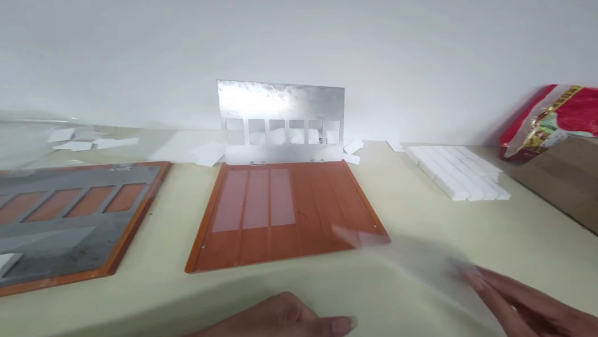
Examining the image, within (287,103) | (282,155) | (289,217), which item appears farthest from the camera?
(282,155)

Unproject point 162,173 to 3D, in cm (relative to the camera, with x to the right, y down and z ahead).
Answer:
(-28.9, 1.2, 41.6)

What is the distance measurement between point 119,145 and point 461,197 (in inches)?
34.28

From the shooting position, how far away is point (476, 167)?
1.546ft

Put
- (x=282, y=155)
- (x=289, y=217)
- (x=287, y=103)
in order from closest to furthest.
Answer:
(x=289, y=217), (x=287, y=103), (x=282, y=155)

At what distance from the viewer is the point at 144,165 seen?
0.43 m

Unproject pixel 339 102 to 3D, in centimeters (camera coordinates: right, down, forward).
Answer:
(10.0, -21.7, 42.0)

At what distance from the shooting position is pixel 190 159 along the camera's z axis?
447 mm

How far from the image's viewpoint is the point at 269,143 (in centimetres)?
43.4

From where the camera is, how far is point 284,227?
12.75 inches

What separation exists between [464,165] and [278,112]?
0.56 metres

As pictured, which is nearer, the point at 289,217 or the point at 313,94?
the point at 289,217

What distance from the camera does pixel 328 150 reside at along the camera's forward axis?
0.46 meters

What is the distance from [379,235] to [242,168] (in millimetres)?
335

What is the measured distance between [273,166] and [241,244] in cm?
22.2

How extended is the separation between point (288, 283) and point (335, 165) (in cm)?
31.6

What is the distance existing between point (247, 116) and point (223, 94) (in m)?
0.07

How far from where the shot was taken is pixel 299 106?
1.352 feet

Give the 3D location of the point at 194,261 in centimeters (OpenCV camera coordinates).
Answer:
(-14.2, 16.8, 27.6)

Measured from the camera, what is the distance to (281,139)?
1.434 ft

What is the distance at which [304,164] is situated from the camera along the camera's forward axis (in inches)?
18.05

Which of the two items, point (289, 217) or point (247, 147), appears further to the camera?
point (247, 147)
